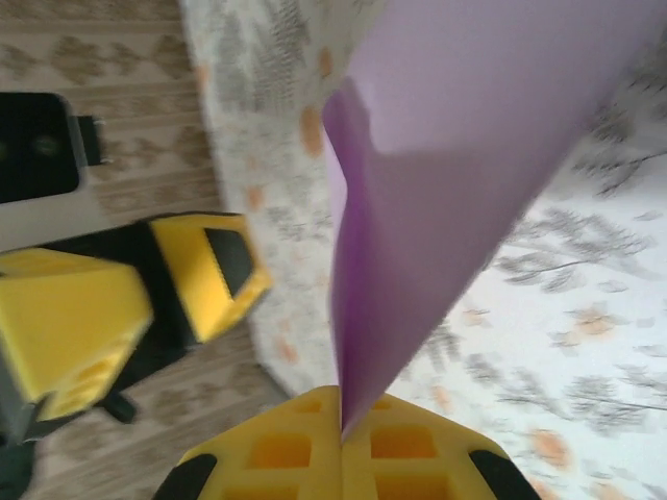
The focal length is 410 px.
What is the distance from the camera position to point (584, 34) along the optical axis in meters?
0.124

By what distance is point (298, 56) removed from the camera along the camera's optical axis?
298mm

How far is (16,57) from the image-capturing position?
556mm

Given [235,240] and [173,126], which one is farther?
[173,126]

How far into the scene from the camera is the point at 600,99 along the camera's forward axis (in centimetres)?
12.5

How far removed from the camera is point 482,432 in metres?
0.219

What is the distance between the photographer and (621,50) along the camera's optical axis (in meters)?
0.117

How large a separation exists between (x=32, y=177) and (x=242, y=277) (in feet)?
0.334

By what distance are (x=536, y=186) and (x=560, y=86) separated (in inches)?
1.41

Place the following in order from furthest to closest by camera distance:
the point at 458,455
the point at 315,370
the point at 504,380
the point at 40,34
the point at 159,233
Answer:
the point at 40,34, the point at 315,370, the point at 504,380, the point at 159,233, the point at 458,455

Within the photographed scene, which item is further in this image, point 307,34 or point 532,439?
point 307,34

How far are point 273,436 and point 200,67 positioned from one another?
607 millimetres

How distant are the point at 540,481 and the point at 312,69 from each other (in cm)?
27.9

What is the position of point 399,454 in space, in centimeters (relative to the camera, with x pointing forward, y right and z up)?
(7.2, 1.1, -3.7)

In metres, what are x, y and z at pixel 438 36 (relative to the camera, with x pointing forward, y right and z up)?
(0.167, 0.042, 0.088)

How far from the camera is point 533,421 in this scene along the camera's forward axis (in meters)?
0.184

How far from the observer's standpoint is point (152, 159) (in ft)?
2.114
